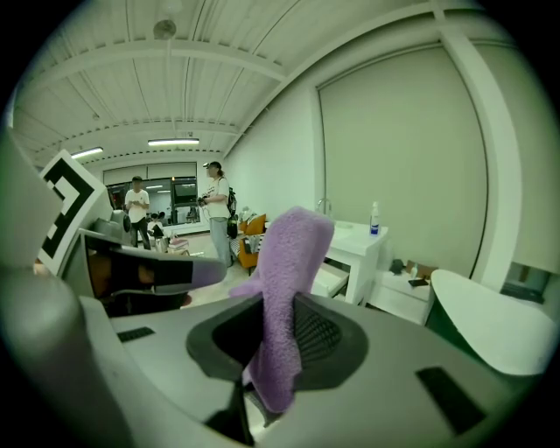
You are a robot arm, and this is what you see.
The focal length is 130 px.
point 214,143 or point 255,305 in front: point 255,305
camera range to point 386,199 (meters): 0.97
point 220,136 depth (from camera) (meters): 2.99
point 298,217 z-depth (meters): 0.11
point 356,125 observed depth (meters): 1.03
